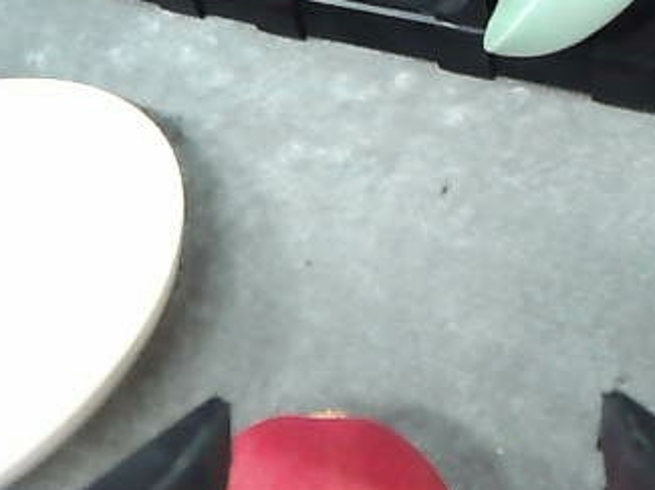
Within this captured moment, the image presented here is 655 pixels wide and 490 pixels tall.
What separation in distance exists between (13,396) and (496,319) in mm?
174

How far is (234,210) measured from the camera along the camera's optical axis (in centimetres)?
35.8

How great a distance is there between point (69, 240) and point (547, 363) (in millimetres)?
192

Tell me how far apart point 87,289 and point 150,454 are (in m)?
0.25

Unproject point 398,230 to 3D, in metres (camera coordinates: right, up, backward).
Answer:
(0.026, 0.005, -0.329)

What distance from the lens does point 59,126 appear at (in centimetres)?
38.4

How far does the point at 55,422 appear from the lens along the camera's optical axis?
0.939 ft

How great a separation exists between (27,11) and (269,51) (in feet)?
0.46

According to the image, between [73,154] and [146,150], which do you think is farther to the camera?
[73,154]

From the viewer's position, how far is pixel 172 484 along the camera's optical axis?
10.3 cm

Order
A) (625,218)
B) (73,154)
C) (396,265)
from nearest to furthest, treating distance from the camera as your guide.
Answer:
(625,218)
(396,265)
(73,154)

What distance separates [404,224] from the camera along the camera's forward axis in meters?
0.33

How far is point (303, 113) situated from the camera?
0.37 metres

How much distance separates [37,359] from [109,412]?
36 millimetres

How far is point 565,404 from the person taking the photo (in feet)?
0.91

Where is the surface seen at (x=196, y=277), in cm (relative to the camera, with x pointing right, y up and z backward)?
(-4.9, -1.2, -34.9)

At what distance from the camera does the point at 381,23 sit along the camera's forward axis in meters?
0.36

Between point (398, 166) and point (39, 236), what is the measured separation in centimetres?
14.5

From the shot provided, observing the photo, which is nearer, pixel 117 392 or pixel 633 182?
pixel 633 182

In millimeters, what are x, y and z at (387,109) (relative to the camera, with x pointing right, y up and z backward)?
(24, 54, -358)

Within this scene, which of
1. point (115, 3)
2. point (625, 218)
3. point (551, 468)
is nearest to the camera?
point (551, 468)

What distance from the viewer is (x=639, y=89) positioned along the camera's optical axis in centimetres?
31.1
